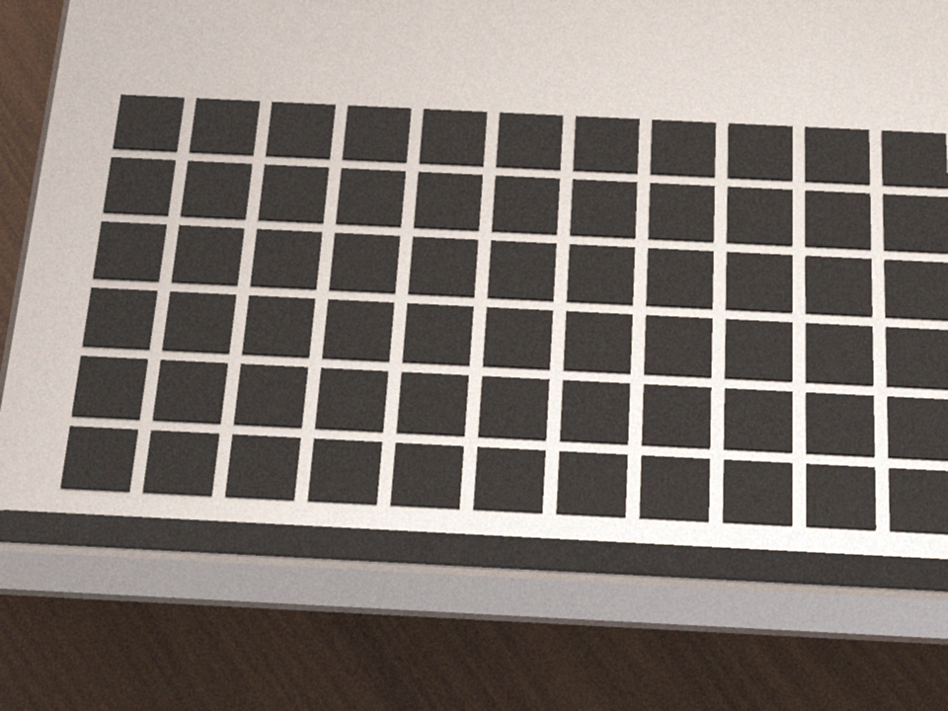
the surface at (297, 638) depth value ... 62 cm.
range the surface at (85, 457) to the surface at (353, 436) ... 6 cm.
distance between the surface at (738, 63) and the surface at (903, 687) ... 17 cm.
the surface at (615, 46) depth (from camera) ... 69 cm.
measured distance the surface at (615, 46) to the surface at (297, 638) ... 18 cm.
